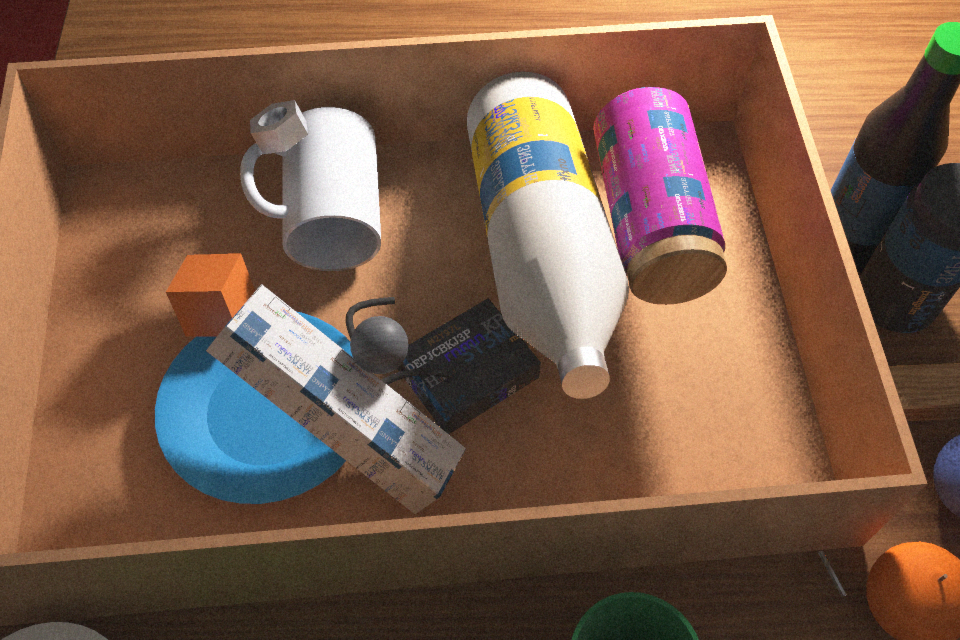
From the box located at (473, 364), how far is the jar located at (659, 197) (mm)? 185 millimetres.
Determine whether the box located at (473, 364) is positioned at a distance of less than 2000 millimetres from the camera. Yes.
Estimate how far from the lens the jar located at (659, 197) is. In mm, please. 702 millimetres.
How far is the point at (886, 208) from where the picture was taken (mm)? 776 millimetres.
